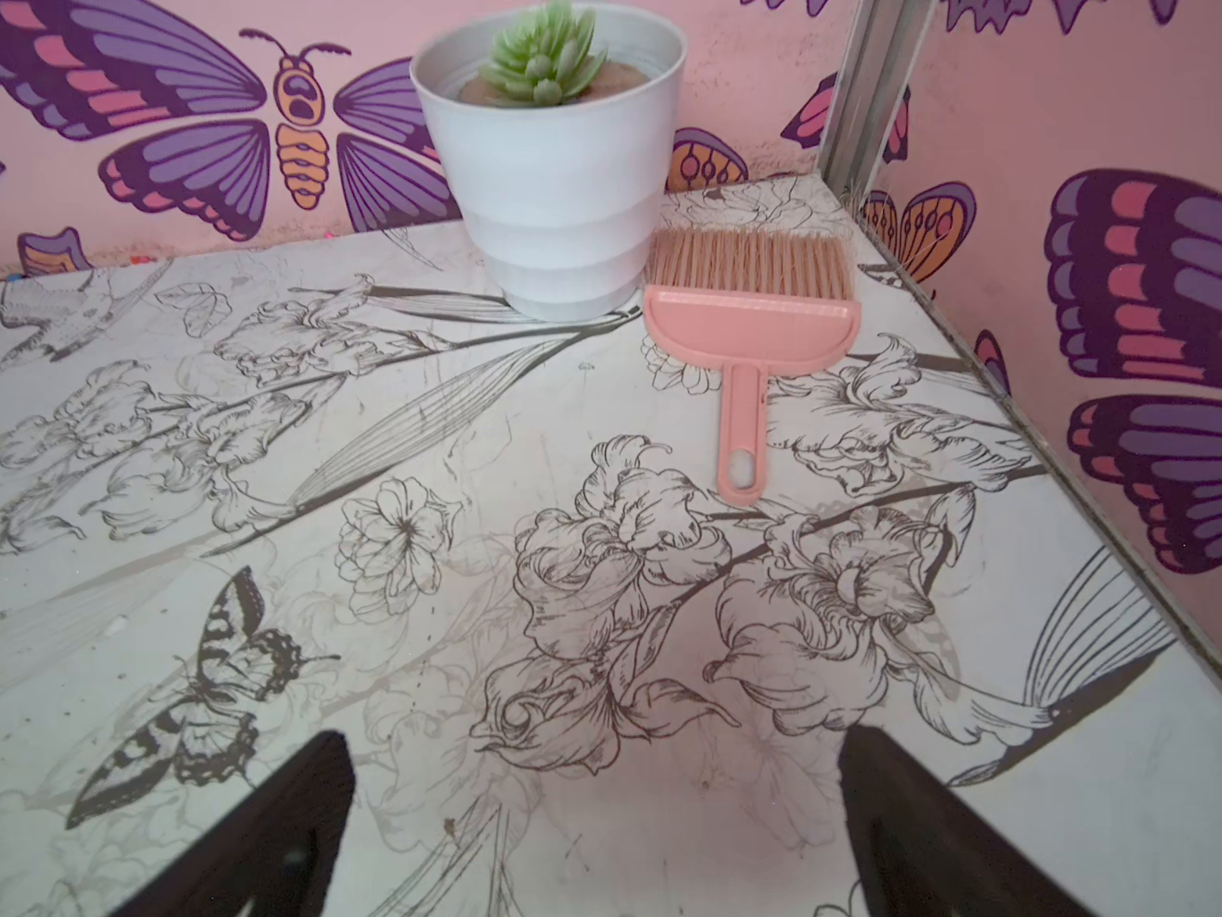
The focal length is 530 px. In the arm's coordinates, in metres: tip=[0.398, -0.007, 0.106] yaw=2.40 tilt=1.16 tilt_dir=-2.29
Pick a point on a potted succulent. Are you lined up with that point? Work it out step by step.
Potted succulent: at (556, 203)
Going straight down, the gripper lands at: (608, 836)
Offset right in the picture ≈ -0.022 m
Offset up in the picture ≈ 0.213 m
Picture right, in the arm's axes = (cos(yaw), sin(yaw)) = (cos(2.40), sin(2.40)) = (-0.737, 0.675)
Picture up, in the arm's axes = (-sin(yaw), cos(yaw)) = (-0.675, -0.737)
Move = offset right * picture right + offset up * picture up = -0.022 * (-0.737, 0.675) + 0.213 * (-0.675, -0.737) = (-0.128, -0.172) m
New position = tip + move = (0.398, -0.007) + (-0.128, -0.172) = (0.270, -0.179) m
Distance to move = sqrt((-0.128)^2 + (-0.172)^2) = 0.214 m
Lined up (within 0.02 m)? 0.214 >= 0.02, so no
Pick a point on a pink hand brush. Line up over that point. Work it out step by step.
Pink hand brush: at (747, 326)
Going straight down, the gripper lands at: (608, 836)
Offset right in the picture ≈ 0.078 m
Offset up in the picture ≈ 0.221 m
Picture right, in the arm's axes = (cos(yaw), sin(yaw)) = (cos(2.40), sin(2.40)) = (-0.737, 0.675)
Picture up, in the arm's axes = (-sin(yaw), cos(yaw)) = (-0.675, -0.737)
Move = offset right * picture right + offset up * picture up = 0.078 * (-0.737, 0.675) + 0.221 * (-0.675, -0.737) = (-0.207, -0.110) m
New position = tip + move = (0.398, -0.007) + (-0.207, -0.110) = (0.191, -0.117) m
Distance to move = sqrt((-0.207)^2 + (-0.110)^2) = 0.234 m
Already lined up (within 0.02 m)? 0.234 >= 0.02, so no
